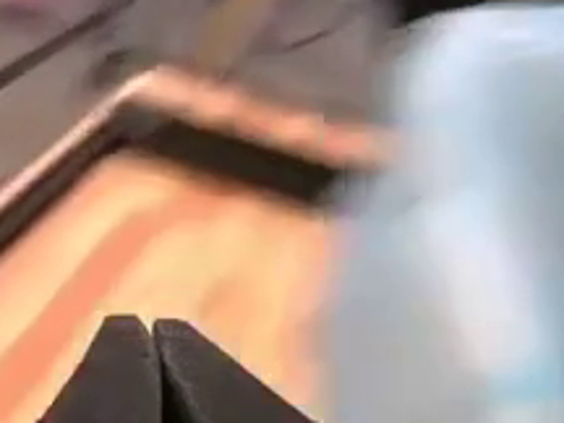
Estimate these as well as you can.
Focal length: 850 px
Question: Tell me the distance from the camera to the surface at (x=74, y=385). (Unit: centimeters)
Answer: 8.1 centimetres.

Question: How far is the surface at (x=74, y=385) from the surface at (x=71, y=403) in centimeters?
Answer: 0.5 centimetres.

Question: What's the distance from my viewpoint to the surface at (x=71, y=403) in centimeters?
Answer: 7.6 centimetres.

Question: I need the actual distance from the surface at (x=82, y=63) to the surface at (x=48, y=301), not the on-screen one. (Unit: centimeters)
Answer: 231.5 centimetres.

